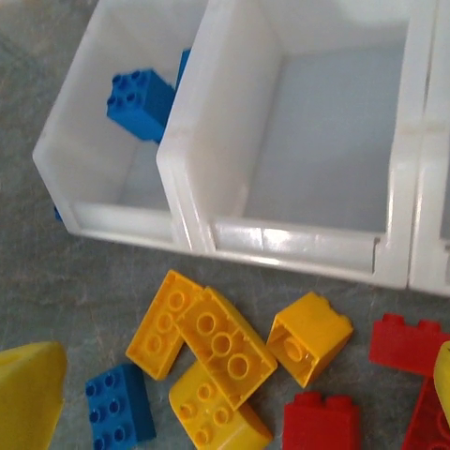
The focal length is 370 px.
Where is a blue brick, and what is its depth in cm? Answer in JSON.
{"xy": [120, 403], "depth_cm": 22.4}
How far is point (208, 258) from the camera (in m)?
0.259
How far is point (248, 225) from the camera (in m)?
0.207
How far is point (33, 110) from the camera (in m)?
0.421
